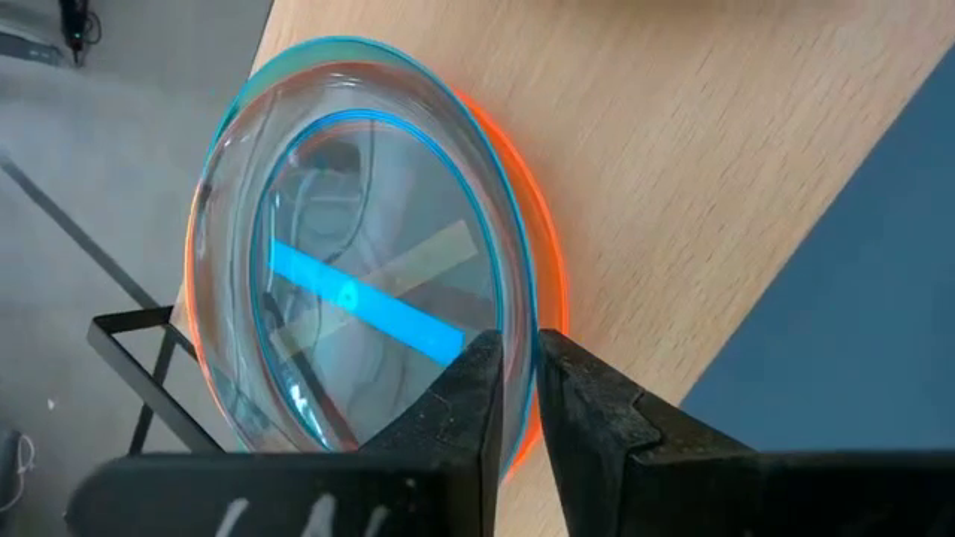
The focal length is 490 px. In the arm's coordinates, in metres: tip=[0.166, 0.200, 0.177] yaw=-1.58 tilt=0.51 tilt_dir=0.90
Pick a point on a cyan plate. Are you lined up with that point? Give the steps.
Cyan plate: pixel (360, 300)
Going straight down, the gripper lands at: (569, 331)
Gap right in the image ≈ -0.074 m
Gap up in the image ≈ 0.007 m
Image right, in the arm's axes = (cos(yaw), sin(yaw)) = (cos(-1.58), sin(-1.58)) = (-0.009, -1.000)
Image up, in the arm's axes = (-sin(yaw), cos(yaw)) = (1.000, -0.009)
Move = gap right × image right + gap up × image up = -0.074 × (-0.009, -1.000) + 0.007 × (1.000, -0.009) = (0.008, 0.074) m
New position = tip + move = (0.166, 0.200) + (0.008, 0.074) = (0.174, 0.274) m
Length of the move = √(0.008² + 0.074²) = 0.074 m
Lined up (within 0.02 m)? 0.074 ≥ 0.02, so no
